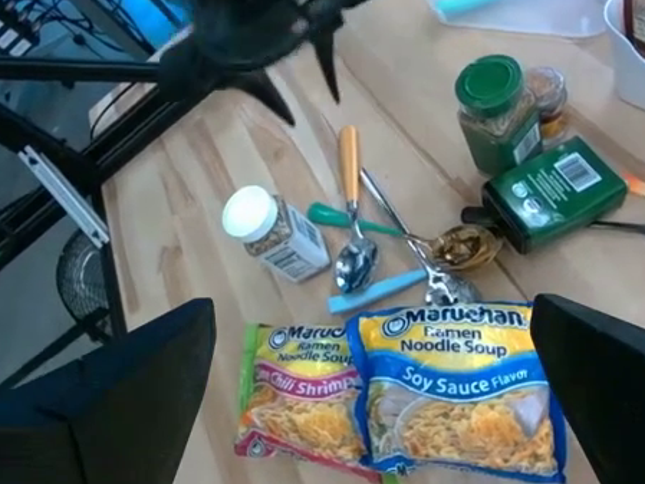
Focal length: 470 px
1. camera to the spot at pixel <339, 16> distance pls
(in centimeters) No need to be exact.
34cm
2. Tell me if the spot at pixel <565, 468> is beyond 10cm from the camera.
yes
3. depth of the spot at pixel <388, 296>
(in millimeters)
394mm
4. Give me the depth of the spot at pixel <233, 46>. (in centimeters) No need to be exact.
29cm
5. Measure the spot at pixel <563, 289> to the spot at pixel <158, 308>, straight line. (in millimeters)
405mm
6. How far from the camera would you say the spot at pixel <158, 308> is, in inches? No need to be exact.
21in
